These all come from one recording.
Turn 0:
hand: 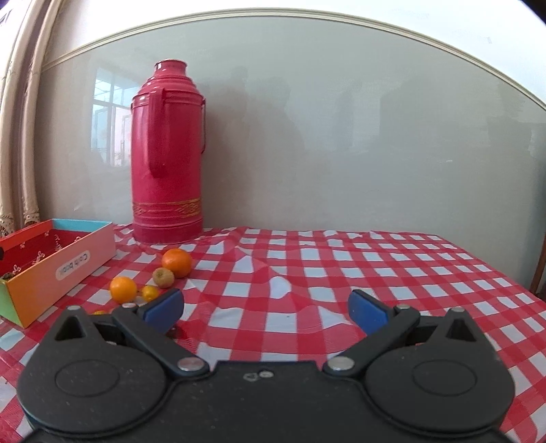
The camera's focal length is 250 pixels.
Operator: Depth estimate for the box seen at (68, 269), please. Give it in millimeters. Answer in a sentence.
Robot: The box seen at (68, 269) sits about 245 millimetres away.
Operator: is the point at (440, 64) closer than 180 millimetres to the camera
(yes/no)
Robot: No.
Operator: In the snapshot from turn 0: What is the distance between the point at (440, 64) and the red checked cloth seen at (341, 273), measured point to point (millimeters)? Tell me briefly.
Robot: Best guess: 616 millimetres.
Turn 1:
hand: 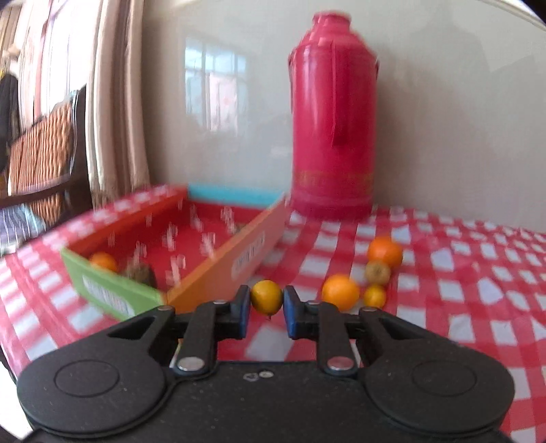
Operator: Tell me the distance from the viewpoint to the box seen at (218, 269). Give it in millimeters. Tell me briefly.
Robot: 188 millimetres or so.
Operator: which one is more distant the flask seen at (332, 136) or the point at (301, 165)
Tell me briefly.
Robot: Probably the point at (301, 165).
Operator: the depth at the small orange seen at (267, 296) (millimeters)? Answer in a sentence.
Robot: I'd estimate 122 millimetres.
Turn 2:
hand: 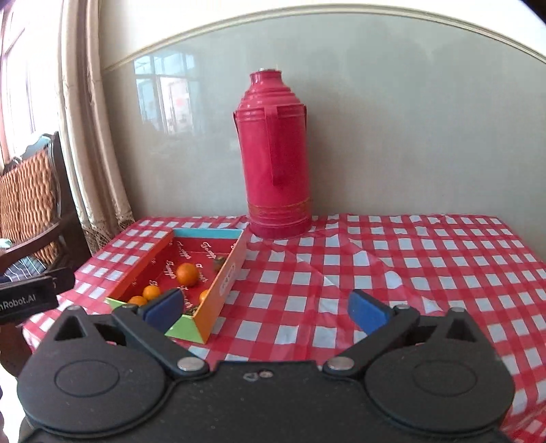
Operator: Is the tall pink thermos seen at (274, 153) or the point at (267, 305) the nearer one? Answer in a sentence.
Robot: That would be the point at (267, 305).
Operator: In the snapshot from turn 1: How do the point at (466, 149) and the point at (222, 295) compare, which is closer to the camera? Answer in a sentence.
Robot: The nearer one is the point at (222, 295).
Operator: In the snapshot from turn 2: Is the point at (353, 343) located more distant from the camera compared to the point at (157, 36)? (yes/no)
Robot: No.
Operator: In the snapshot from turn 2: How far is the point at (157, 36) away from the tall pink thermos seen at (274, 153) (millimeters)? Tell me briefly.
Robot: roughly 537 millimetres
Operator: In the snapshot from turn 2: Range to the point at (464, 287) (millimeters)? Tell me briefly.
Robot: Roughly 325 millimetres.
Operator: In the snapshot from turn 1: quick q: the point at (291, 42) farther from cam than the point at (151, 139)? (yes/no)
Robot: No.
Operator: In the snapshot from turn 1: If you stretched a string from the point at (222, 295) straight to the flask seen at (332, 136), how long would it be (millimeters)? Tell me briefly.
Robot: Around 253 millimetres, point to point.
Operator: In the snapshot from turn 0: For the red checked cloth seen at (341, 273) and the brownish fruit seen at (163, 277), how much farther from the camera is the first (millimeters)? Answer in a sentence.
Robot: The red checked cloth seen at (341, 273) is 64 millimetres farther back.
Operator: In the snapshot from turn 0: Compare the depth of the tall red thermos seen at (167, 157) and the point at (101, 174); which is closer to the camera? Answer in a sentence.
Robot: The tall red thermos seen at (167, 157) is nearer.
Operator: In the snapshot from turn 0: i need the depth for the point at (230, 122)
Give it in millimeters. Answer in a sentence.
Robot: I'd estimate 514 millimetres.
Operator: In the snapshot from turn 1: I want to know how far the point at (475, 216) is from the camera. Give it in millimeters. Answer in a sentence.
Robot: The camera is 397 millimetres from the point at (475, 216).
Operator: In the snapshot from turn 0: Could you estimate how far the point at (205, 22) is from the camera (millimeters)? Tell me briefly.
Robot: Approximately 445 millimetres.
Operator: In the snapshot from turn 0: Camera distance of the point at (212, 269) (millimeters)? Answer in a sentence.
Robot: It's about 345 millimetres away.
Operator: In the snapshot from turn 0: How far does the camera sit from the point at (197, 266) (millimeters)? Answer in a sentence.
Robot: It's 354 millimetres away.
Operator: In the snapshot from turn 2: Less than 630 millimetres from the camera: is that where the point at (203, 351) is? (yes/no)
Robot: Yes.
